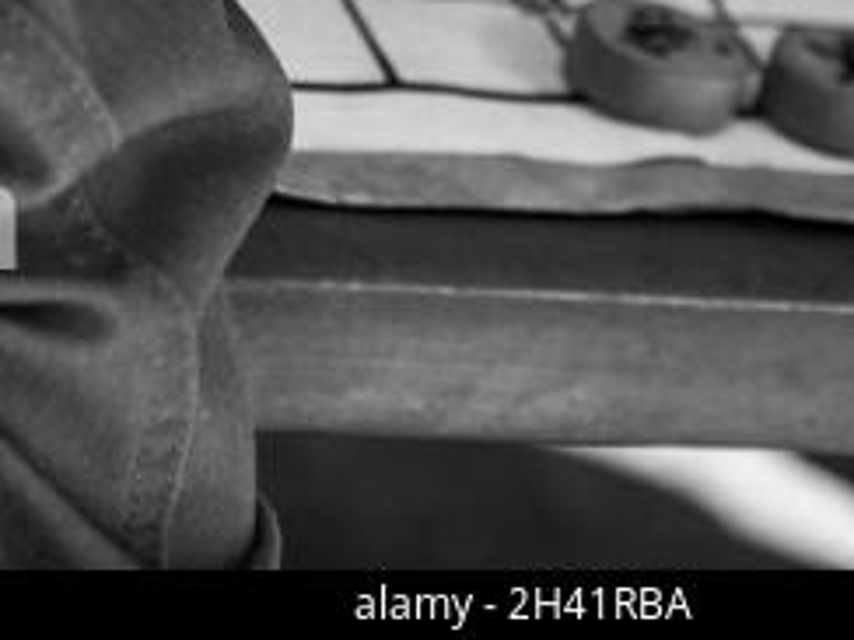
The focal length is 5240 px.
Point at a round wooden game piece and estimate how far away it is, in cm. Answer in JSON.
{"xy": [659, 64], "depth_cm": 107.5}
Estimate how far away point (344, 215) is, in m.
1.045
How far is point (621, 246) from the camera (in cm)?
105.1
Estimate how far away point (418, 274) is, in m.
1.029
